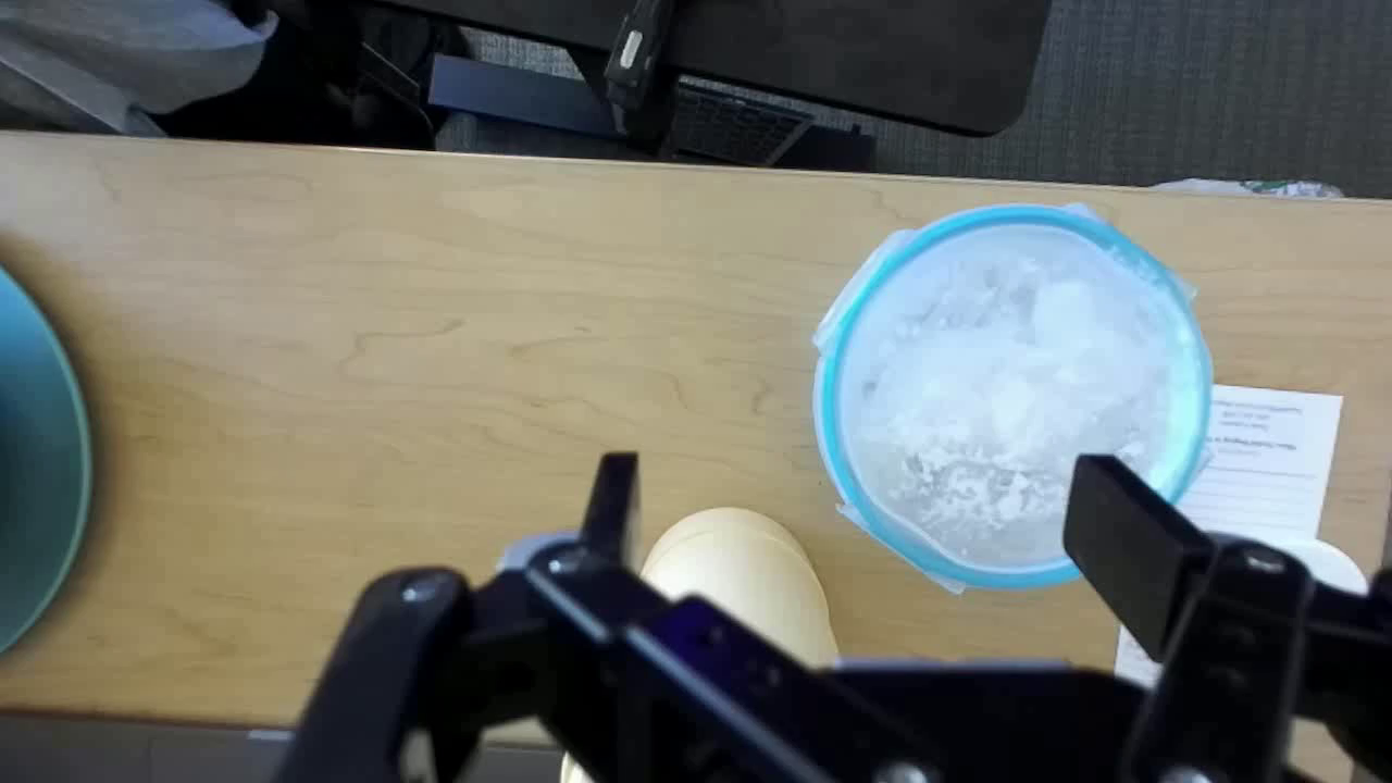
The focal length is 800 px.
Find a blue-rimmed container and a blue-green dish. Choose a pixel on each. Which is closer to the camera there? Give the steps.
Blue-rimmed container: at (1010, 381), depth ≈ 34.3 cm
Blue-green dish: at (37, 468), depth ≈ 42.1 cm
Comparison: 34.3 < 42.1
Closer to the camera: blue-rimmed container
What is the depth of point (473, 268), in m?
0.417
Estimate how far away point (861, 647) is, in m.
0.431
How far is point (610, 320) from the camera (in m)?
0.418
